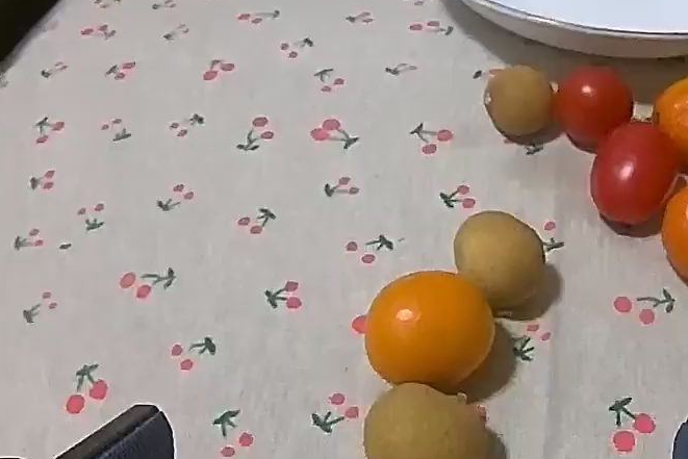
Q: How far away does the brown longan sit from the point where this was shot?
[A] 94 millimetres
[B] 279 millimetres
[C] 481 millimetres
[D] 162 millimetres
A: B
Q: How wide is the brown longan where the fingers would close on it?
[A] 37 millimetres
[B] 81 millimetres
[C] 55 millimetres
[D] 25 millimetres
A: D
